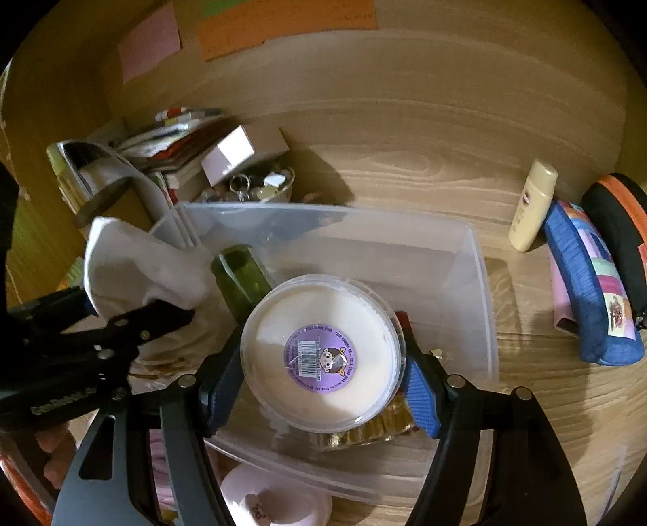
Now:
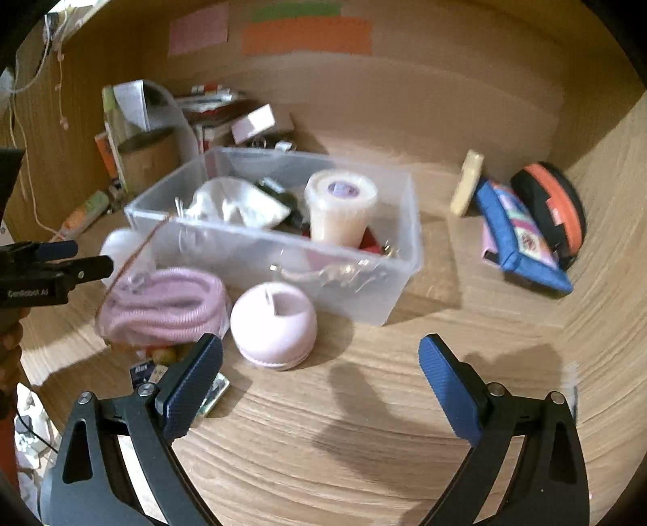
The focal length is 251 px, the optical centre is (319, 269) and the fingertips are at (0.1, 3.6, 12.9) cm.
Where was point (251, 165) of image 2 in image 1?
[234, 216]
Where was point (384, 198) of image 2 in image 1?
[430, 255]
